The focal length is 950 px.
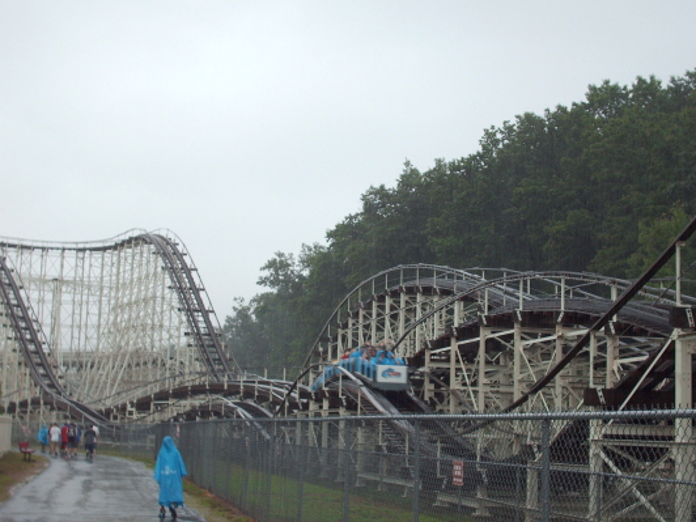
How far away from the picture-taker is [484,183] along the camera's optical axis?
210 ft

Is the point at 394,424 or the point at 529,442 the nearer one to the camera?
the point at 529,442

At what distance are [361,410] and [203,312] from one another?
29352mm

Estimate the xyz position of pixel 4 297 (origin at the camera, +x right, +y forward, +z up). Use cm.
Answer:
(-2056, 5672, -219)

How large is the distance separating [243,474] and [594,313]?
9.08 m

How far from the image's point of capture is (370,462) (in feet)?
30.5

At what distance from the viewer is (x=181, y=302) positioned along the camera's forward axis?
5582 centimetres

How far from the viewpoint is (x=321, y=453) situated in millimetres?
11779

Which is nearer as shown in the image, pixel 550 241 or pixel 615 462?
pixel 615 462

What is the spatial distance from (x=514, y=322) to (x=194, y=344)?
34.8 m

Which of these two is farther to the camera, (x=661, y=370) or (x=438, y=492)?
(x=661, y=370)

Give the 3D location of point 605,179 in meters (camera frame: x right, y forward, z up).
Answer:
(14.90, 55.10, 4.70)

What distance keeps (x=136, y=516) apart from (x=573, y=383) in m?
11.0

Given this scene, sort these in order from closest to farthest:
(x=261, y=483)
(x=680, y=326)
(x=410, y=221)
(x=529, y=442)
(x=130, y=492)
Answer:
(x=529, y=442), (x=680, y=326), (x=261, y=483), (x=130, y=492), (x=410, y=221)

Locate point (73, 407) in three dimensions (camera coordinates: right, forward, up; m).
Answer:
(-15.33, 52.88, -8.20)

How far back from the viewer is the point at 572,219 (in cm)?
5427

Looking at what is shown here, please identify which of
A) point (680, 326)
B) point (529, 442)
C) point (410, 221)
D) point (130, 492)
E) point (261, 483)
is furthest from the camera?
point (410, 221)

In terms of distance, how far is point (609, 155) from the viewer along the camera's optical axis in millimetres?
54852

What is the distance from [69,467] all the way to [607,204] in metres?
36.3

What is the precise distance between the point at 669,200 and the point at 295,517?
38496 millimetres

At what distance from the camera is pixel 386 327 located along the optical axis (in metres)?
40.8

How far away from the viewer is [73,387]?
58.2 metres

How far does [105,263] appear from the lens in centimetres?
5874
